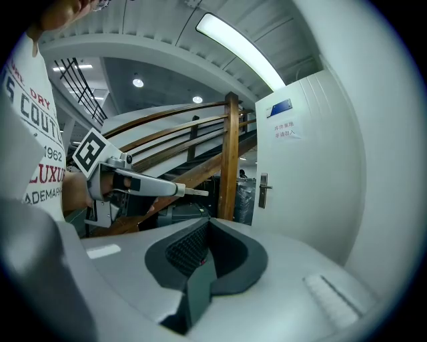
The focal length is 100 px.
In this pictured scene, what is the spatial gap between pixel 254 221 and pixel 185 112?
1418mm

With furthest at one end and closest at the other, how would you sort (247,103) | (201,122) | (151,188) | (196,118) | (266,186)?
(196,118)
(247,103)
(201,122)
(266,186)
(151,188)

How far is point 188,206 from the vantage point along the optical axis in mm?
1155

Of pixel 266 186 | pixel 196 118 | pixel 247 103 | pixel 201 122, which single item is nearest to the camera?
pixel 266 186

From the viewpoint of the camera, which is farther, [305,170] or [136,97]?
[136,97]

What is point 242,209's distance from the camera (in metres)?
1.619

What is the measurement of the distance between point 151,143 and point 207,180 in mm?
1516

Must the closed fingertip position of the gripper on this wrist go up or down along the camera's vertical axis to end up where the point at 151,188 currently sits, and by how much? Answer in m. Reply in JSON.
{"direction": "up", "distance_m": 0.022}

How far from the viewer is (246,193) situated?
163.8cm

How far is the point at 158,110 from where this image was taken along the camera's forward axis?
85.00 inches

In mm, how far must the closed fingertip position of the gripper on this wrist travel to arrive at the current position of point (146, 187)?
108

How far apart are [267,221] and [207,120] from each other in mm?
1276

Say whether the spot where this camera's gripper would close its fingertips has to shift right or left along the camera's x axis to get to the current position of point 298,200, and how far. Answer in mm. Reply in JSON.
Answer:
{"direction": "right", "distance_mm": 686}

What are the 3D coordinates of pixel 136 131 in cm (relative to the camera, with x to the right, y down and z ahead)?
(-173.4, -85.9, 191.7)

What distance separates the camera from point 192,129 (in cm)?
253.5

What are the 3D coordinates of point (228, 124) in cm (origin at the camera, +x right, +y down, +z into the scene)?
(21.3, -61.7, 131.2)

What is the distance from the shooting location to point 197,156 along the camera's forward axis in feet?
8.464

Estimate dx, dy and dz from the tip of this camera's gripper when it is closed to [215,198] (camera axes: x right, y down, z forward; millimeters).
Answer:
(47, 472, 1710)

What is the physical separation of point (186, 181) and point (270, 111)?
1.208m

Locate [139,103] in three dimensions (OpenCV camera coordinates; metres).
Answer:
(-1.727, -1.535, 1.806)

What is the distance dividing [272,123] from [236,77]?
108.0 centimetres

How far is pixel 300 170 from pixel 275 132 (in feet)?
1.425

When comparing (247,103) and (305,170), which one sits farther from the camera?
(247,103)

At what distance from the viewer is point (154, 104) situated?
199.3 cm

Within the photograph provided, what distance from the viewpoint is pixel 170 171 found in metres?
2.145

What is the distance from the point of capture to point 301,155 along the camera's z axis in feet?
2.163

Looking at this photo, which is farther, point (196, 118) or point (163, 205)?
point (196, 118)
